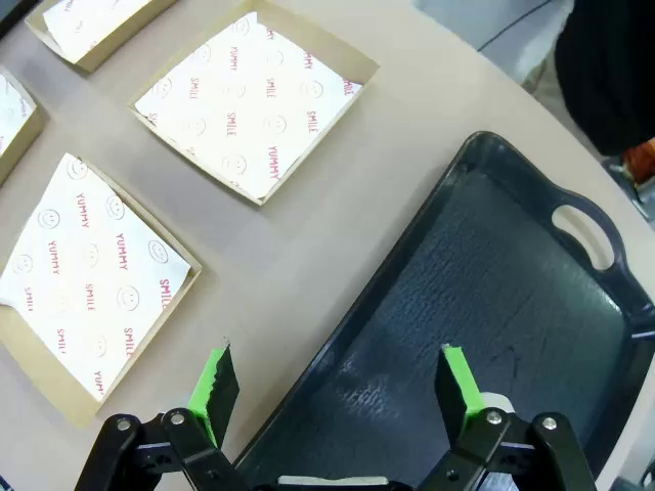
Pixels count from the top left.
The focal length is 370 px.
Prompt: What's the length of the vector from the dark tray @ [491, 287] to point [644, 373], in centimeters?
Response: ~20 cm

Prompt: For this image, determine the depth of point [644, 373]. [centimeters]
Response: That's 25 cm.

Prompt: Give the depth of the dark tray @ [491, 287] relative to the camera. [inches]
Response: Roughly 10 in from the viewpoint.

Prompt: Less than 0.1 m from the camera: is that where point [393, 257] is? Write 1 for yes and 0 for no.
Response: 0

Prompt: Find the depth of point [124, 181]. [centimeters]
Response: 24 cm or so.

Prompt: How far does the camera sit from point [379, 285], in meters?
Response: I'd estimate 0.24 m.

